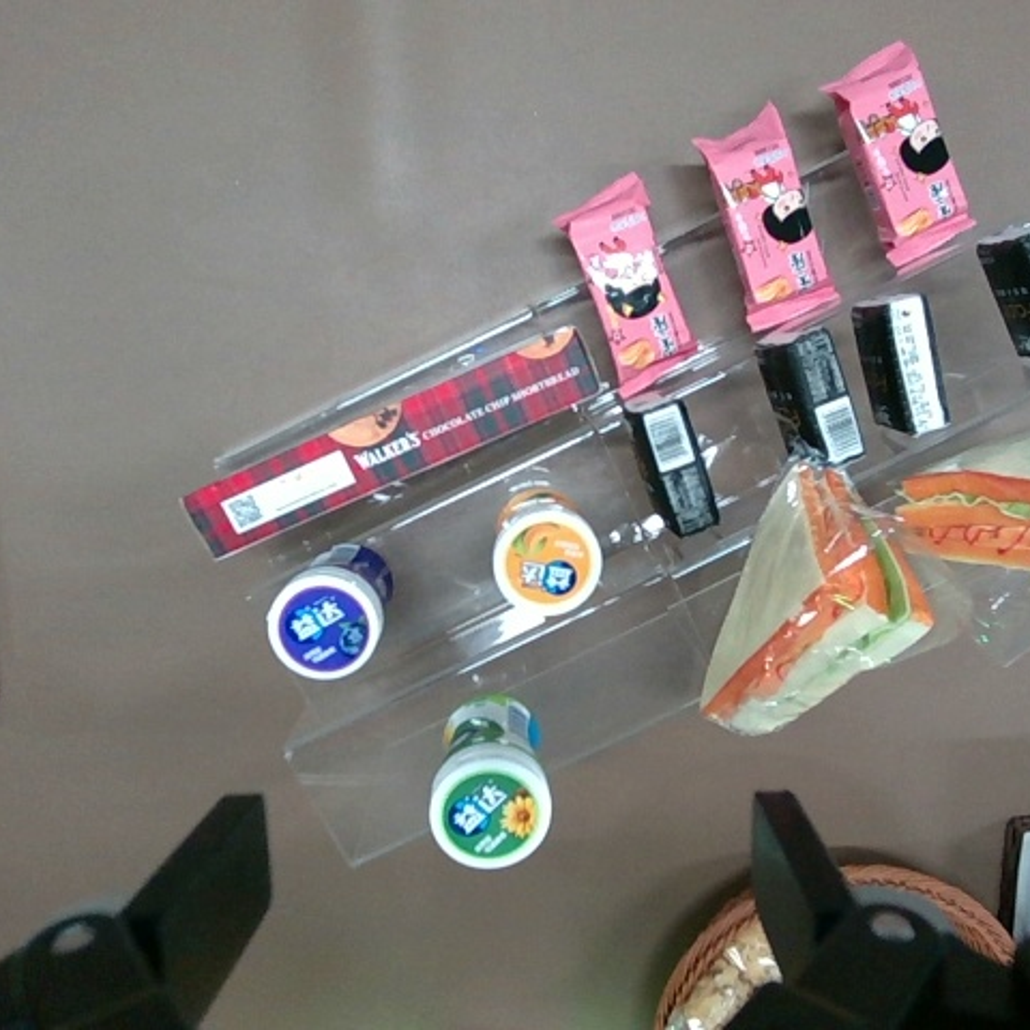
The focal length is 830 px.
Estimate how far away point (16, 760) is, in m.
0.584
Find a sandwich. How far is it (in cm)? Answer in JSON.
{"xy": [829, 601], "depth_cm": 35.1}
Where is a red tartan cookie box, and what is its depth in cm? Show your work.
Location: (505, 395)
Edge pixels: (197, 529), (588, 357)
Apparent size = √((588 - 197)² + (529 - 357)²) = 427 px
Physical size ≈ 23.7 cm
Distance = focal length × physical size / apparent size = 830 × 23.7 / 427 = 46.1 cm
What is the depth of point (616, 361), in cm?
50.6
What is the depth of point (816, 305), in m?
0.513
